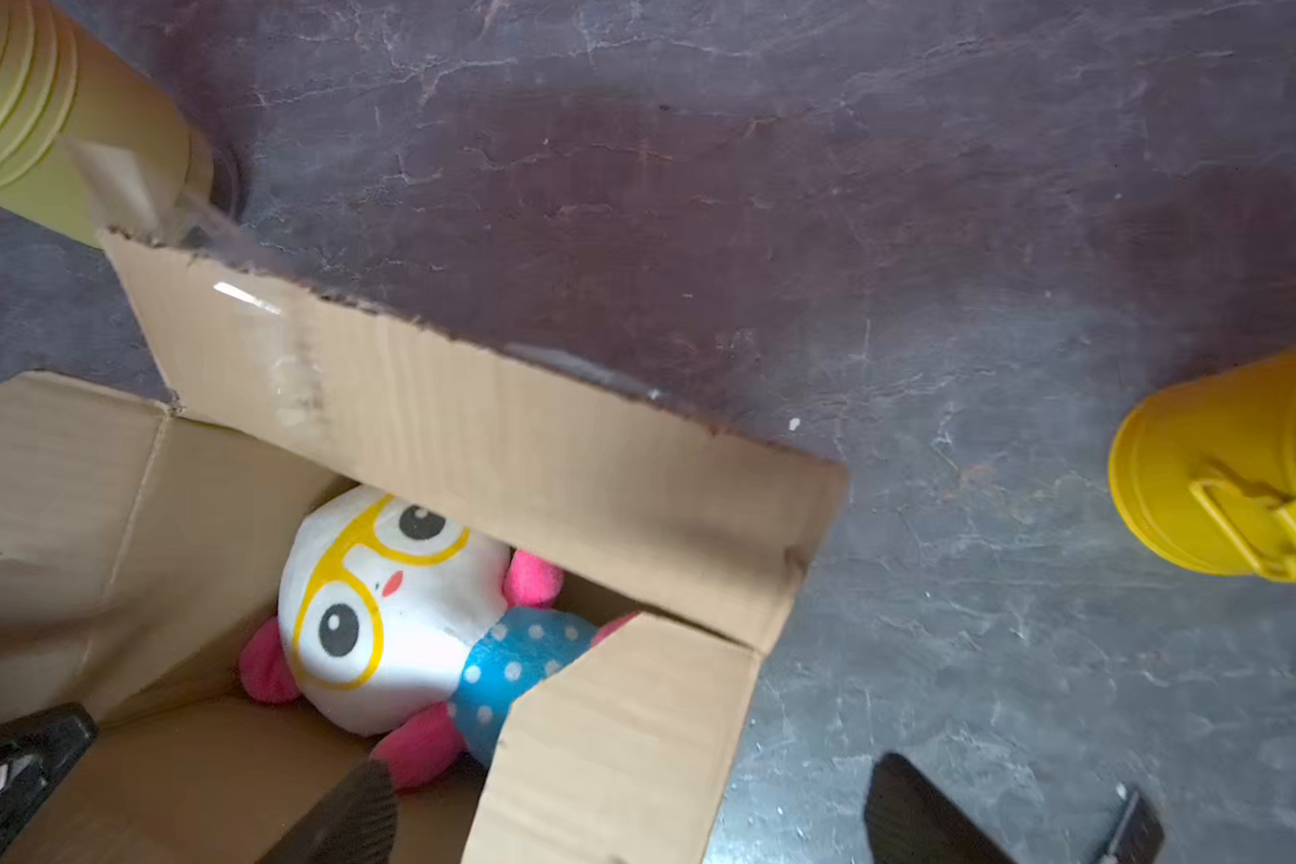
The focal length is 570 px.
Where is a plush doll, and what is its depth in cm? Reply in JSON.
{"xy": [415, 632], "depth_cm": 25.9}
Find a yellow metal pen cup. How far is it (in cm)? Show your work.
Location: (1231, 494)
Opposite edges: (1238, 368), (1287, 581)
Apparent span = sqrt((1287 - 1238)**2 + (581 - 368)**2) = 219 px
Actual span ~ 8.2 cm
Depth = focal length * actual span / apparent span = 570 * 8.2 / 219 = 21.3 cm
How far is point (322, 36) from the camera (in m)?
0.427
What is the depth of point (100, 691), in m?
0.225
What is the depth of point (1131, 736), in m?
0.283
